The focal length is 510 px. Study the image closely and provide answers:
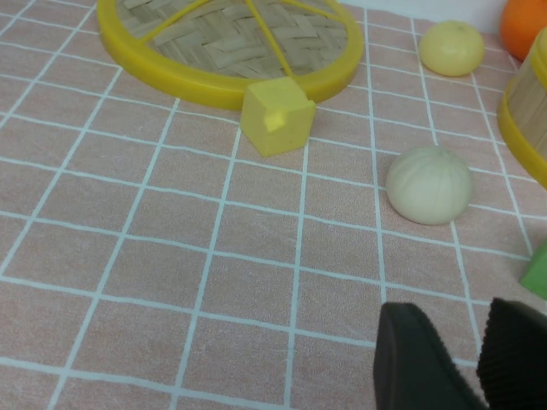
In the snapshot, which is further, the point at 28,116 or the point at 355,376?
the point at 28,116

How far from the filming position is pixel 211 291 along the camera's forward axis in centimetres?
27.0

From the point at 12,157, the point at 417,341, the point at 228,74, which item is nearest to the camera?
the point at 417,341

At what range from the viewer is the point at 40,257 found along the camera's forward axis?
0.26m

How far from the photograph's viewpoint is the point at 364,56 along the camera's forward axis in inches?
19.13

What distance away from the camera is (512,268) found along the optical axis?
0.33 metres

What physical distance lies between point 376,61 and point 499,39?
0.16 m

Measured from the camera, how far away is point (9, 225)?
0.899 feet

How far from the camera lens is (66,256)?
0.27m

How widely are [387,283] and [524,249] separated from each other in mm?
111

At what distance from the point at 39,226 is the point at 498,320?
24.2 cm

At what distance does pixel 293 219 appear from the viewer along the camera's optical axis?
32.1 centimetres

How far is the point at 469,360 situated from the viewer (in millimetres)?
273

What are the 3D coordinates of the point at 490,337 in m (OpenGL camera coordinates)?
(0.048, -0.029, -0.115)

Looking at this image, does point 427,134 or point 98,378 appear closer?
point 98,378

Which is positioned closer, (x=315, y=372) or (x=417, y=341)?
(x=417, y=341)

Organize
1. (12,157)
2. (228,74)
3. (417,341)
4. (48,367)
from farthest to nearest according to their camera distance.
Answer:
(228,74)
(12,157)
(48,367)
(417,341)

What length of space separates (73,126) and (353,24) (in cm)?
26.9

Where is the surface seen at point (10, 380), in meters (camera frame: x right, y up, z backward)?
(-0.111, -0.075, -0.214)

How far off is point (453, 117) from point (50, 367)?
368 mm

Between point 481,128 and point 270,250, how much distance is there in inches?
9.84

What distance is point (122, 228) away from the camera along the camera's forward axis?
289mm

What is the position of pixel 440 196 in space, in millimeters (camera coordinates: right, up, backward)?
(103, 5, -325)
